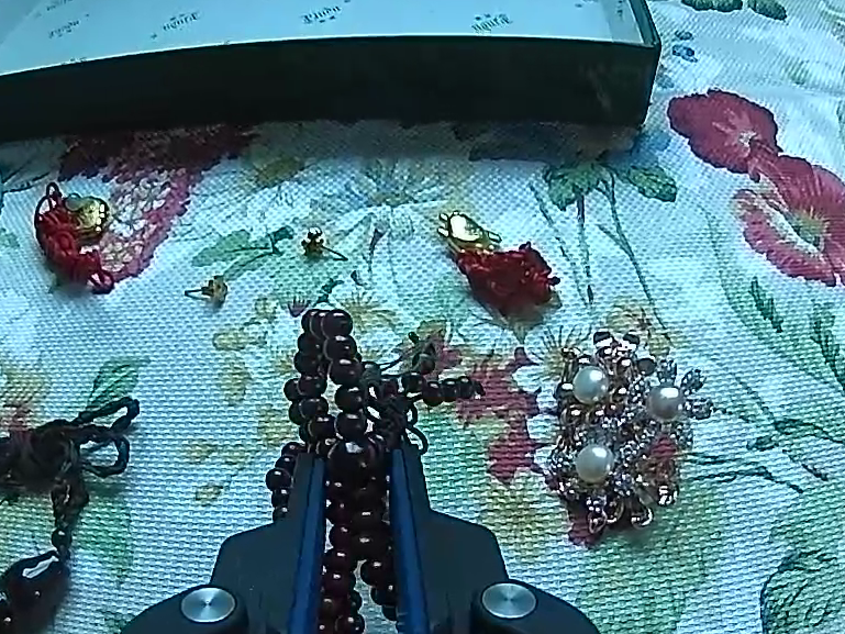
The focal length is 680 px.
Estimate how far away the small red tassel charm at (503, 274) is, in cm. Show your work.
Physical span ~ 3.3 cm
Opposite edges: (449, 250), (552, 296)
Apparent span = sqrt((552 - 449)**2 + (296 - 250)**2) = 113 px
Distance from the camera = focal length * physical span / apparent span = 680 * 3.3 / 113 = 19.9 cm
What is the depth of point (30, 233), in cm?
23.2
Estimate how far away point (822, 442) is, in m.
0.149
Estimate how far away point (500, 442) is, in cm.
16.4
